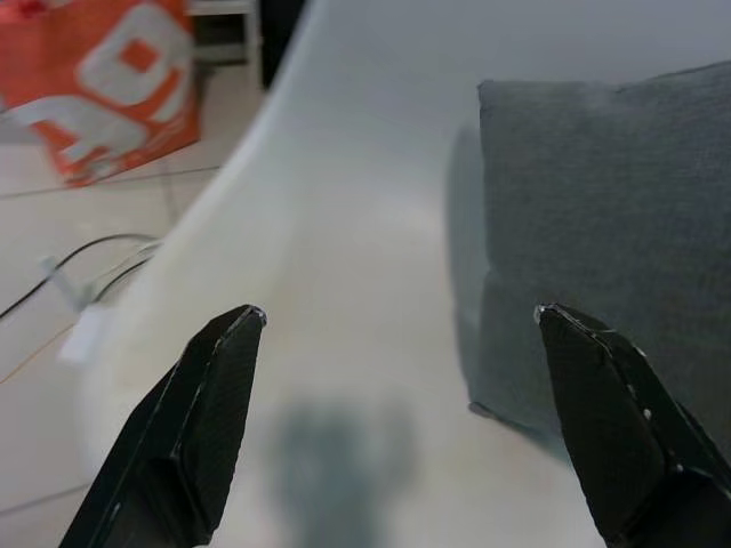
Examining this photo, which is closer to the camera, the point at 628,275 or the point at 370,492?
the point at 628,275

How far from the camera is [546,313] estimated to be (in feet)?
0.362

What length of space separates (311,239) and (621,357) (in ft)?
1.401

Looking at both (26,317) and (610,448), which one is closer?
(610,448)

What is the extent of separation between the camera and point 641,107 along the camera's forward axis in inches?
13.21

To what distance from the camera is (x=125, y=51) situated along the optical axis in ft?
2.733

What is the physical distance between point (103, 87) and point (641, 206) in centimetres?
88.9

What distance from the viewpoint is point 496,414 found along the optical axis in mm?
440

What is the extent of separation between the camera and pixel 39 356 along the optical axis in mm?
805

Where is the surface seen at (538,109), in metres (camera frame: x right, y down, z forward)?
(0.142, -0.132, 0.380)

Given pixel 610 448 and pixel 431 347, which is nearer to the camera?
pixel 610 448

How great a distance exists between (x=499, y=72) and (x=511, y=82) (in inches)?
0.54

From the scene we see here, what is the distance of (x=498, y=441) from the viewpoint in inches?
16.82

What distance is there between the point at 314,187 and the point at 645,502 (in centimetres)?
46.3

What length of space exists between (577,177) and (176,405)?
335 millimetres

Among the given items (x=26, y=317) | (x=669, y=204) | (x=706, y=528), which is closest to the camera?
(x=706, y=528)

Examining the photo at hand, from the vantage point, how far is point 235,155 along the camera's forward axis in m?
0.514

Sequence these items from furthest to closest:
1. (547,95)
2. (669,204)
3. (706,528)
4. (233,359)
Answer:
(547,95)
(669,204)
(233,359)
(706,528)

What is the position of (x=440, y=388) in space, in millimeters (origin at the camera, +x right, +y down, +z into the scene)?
(73, 112, 447)

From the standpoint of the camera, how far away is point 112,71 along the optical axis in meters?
0.834

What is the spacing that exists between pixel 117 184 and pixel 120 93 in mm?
187

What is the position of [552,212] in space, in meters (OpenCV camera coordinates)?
(0.140, -0.044, 0.348)

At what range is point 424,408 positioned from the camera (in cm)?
43.8
